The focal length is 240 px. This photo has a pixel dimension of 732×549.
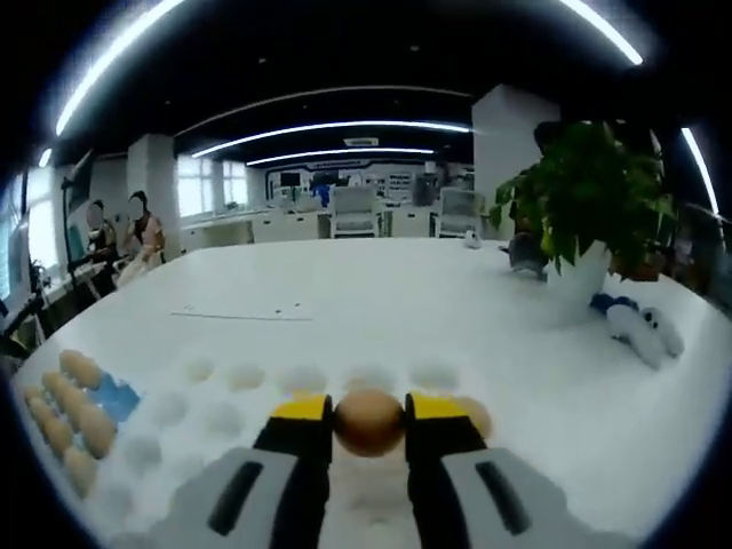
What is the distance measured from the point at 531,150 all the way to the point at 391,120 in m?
2.854

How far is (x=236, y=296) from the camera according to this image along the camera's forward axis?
0.404 meters

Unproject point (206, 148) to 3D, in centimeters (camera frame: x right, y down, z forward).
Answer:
(-355.4, -295.7, 373.0)

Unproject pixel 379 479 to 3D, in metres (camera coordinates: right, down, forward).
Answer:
(0.007, 0.128, 0.118)

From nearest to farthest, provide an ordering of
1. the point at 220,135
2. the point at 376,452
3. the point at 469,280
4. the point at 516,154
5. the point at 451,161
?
the point at 376,452
the point at 469,280
the point at 516,154
the point at 220,135
the point at 451,161

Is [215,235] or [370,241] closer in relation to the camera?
[370,241]

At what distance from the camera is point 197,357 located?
229 millimetres

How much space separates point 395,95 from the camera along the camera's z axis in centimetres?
304.3

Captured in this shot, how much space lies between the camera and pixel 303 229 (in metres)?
2.403

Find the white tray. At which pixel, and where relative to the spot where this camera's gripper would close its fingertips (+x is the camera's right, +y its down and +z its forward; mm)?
(246, 395), offset (-126, 50, 59)

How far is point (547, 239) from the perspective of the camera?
298mm

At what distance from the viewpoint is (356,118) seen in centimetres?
384.4

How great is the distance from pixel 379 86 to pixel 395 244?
11.421 feet

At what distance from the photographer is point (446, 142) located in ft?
16.110

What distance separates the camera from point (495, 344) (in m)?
0.253

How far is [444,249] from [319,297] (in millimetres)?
468

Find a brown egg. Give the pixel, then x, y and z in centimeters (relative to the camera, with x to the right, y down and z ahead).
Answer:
(368, 422), at (0.0, 6.1, 9.2)

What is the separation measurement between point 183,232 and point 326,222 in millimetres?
2056
